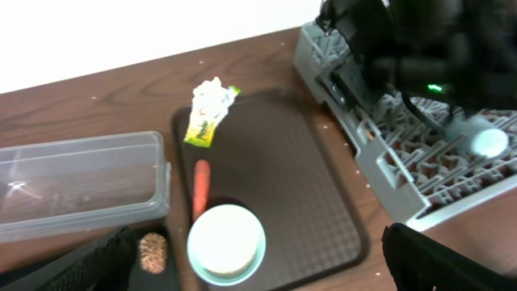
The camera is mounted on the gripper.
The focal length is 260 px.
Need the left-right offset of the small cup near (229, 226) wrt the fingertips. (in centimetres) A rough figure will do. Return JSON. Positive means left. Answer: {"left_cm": 5}
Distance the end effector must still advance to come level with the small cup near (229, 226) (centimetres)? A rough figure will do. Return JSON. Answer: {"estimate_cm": 27}
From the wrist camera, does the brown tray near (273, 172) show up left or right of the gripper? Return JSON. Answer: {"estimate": "right"}
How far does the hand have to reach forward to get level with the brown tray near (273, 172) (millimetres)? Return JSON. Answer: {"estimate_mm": 375}
